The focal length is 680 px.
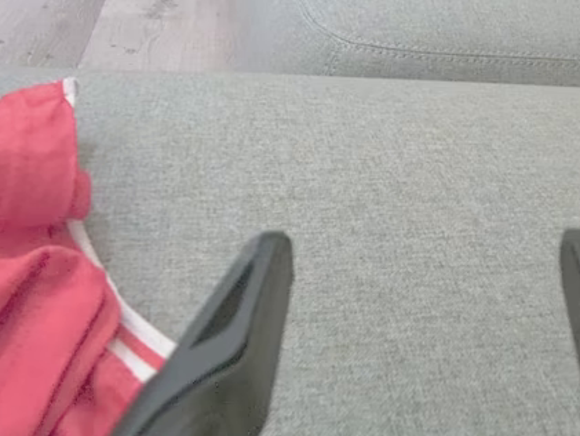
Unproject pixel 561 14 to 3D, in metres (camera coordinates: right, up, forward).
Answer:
(0.240, 0.181, 0.560)

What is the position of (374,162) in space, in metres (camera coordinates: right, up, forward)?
(0.035, 0.023, 0.273)

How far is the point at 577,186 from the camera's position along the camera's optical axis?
0.262 meters

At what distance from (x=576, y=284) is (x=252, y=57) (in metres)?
0.636

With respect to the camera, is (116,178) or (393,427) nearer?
(393,427)

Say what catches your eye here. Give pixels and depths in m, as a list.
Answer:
- grey cushion (478, 393): 0.175 m

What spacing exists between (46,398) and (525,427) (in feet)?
0.370

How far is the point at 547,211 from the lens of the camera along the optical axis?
245 mm

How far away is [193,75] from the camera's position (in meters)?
0.360

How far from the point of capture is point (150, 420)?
0.076 m

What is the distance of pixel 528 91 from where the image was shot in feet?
1.203

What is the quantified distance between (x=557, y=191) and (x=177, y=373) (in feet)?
0.707

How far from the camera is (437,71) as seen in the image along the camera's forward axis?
52.2 cm

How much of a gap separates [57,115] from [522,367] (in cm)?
15.8

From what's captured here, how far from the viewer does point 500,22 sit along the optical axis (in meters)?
0.543

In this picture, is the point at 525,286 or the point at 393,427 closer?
the point at 393,427

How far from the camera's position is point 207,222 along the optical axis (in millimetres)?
235

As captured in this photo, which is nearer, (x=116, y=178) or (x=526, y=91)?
(x=116, y=178)
